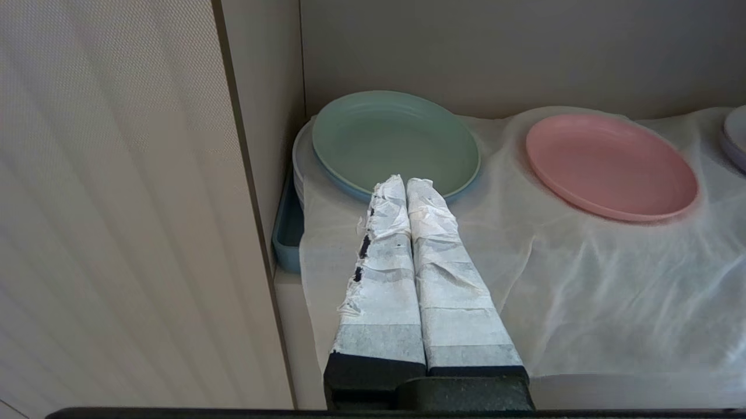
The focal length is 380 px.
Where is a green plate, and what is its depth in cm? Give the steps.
Location: (387, 134)
Opposite edges: (312, 142), (476, 145)
Size in pixels = sqrt((476 - 312)**2 + (145 - 142)**2) = 164 px
Actual size ~ 19.6 cm
Depth = focal length * actual size / size in pixels = 380 * 19.6 / 164 = 45.4 cm
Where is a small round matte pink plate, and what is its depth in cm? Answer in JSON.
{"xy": [607, 164], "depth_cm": 47.9}
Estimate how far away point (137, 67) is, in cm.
21.8
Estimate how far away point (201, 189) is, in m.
0.28
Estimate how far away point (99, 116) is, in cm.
23.9
